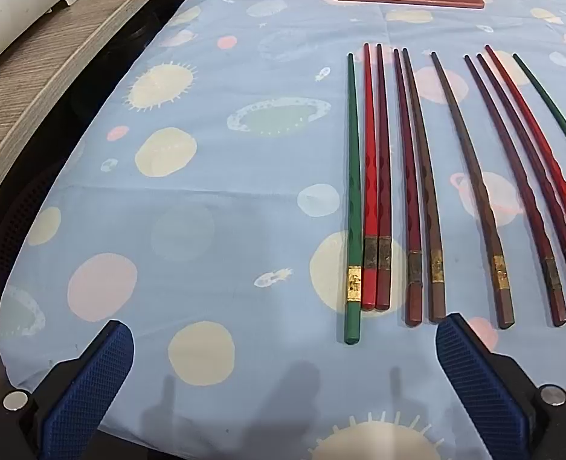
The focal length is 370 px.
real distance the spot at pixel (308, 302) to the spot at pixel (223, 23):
0.318 meters
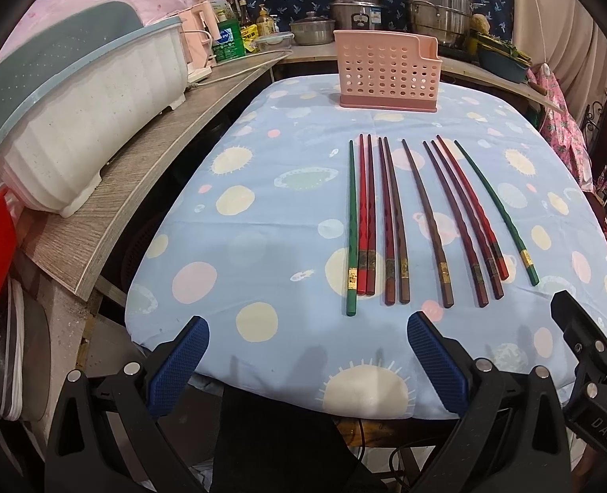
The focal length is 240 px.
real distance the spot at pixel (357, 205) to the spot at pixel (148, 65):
0.385 meters
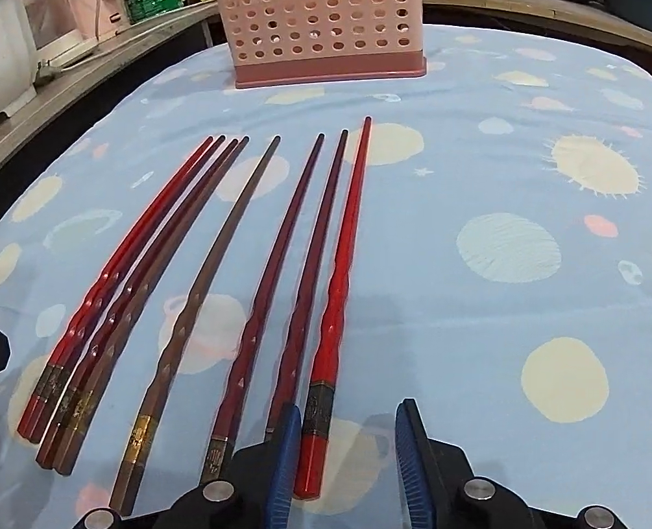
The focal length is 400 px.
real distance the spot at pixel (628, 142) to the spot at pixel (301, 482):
0.300 meters
